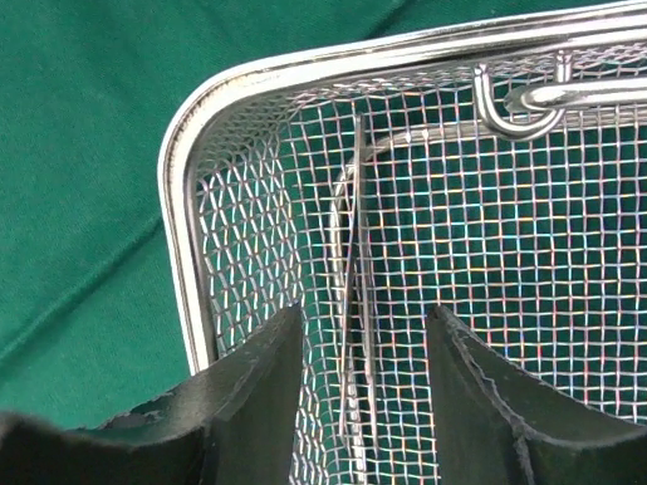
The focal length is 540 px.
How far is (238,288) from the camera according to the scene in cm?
14.2

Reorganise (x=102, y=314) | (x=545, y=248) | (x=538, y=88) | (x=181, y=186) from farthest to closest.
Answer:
(x=102, y=314), (x=545, y=248), (x=181, y=186), (x=538, y=88)

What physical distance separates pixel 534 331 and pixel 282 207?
0.090 metres

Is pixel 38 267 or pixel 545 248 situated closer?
pixel 545 248

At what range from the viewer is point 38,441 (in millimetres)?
36

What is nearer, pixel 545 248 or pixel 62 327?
pixel 545 248

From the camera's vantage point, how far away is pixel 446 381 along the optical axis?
10.0 cm

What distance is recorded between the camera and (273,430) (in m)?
0.097

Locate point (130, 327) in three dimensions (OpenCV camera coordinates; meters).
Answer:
(-0.073, 0.032, 0.213)

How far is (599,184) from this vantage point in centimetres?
15.3

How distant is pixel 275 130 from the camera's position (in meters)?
0.162

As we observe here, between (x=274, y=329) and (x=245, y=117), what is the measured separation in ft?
0.155

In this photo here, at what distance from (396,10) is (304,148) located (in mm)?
50

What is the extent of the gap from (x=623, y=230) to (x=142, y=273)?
6.46 inches

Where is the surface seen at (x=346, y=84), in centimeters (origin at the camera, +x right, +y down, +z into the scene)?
(0.5, -3.1, 10.6)

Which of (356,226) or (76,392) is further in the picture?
(76,392)

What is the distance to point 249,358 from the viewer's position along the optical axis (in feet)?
0.339

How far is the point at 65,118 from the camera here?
7.88 inches

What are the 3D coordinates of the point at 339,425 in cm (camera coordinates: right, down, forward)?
(0.6, 6.6, 19.5)

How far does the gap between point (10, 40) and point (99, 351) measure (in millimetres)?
117

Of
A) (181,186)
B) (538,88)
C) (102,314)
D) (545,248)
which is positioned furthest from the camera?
(102,314)

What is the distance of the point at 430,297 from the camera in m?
0.176

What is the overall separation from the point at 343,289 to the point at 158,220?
0.070m
